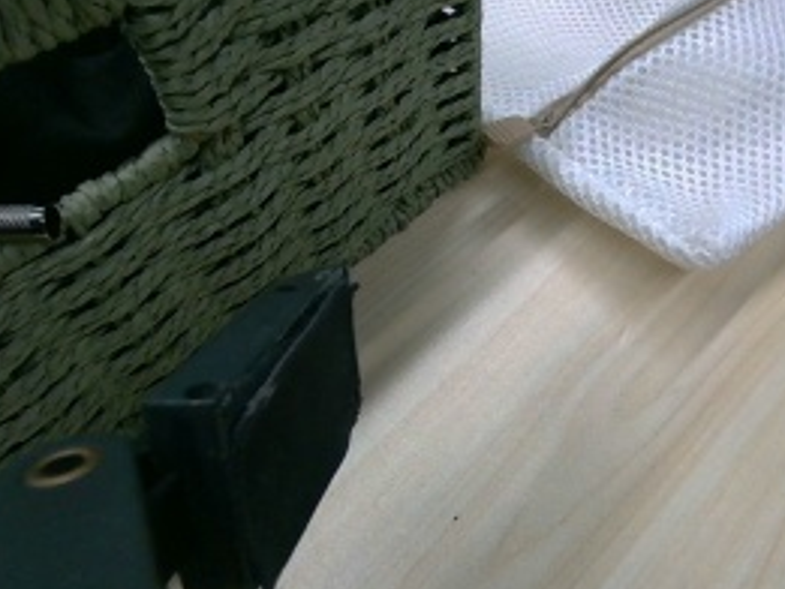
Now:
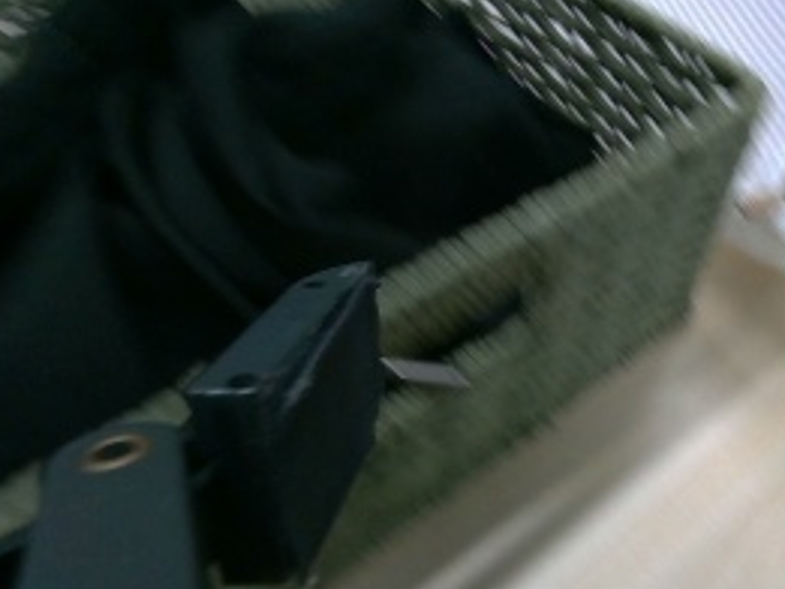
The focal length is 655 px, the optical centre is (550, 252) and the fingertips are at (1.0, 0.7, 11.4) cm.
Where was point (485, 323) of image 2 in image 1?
[110, 146]
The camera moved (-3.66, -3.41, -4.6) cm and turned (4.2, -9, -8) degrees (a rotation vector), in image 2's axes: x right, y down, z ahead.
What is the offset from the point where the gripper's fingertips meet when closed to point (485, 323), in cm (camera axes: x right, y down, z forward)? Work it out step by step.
In image 1: (110, 146)
Lens distortion: small
Without the rotation = (110, 146) rotated by (-4.2, 9, 8) degrees = (263, 154)
Disparity in x = 263 − 485 = -222 px
Pixels from centre = 263 − 550 = -287 px
Depth = (focal length × move right − pixels from centre × move ahead) ÷ disparity = (655 × (-3.66) − (-287) × (-4.6)) ÷ (-222) = (-2397.3 − 1320.2) ÷ (-222) = -3717.5 ÷ (-222) = 16.7 cm
Right of the camera = (x − centre x) × depth ÷ focal length = (485 − 550) × 16.7 ÷ 655 = -1.7 cm
Down from the camera = (y − centre y) × depth ÷ focal length = (323 − 252) × 16.7 ÷ 655 = 1.8 cm
From the fingertips = (right, down, depth) − fingertips = (-1.7, 1.8, 16.7) − (1.0, 0.7, 11.4) = (-2.7, 1.1, 5.3) cm
Is that point where the fingertips would close? no
